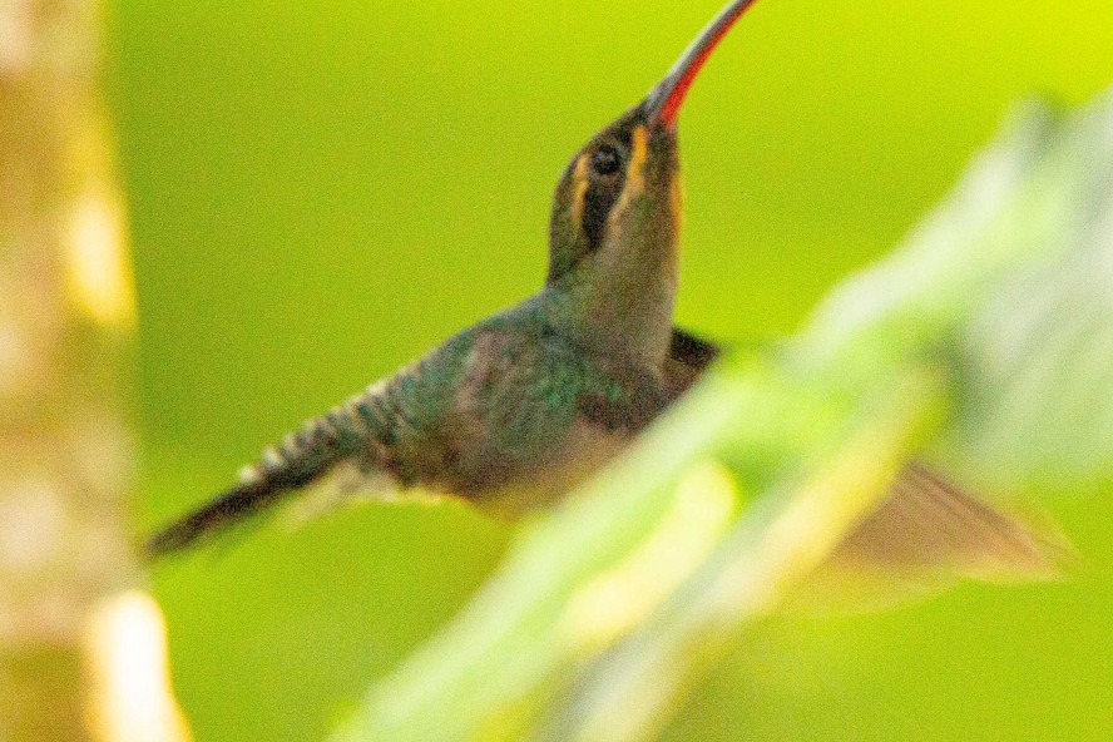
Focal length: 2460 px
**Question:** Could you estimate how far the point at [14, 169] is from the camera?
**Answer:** In camera coordinates, the point at [14, 169] has a depth of 323 millimetres.

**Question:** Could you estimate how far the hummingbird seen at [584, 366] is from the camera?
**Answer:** In camera coordinates, the hummingbird seen at [584, 366] has a depth of 296 millimetres.

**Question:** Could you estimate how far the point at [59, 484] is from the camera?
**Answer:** In camera coordinates, the point at [59, 484] has a depth of 311 millimetres.

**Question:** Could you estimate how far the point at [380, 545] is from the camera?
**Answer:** In camera coordinates, the point at [380, 545] has a depth of 377 millimetres.

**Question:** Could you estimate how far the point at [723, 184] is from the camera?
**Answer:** In camera coordinates, the point at [723, 184] has a depth of 389 millimetres.

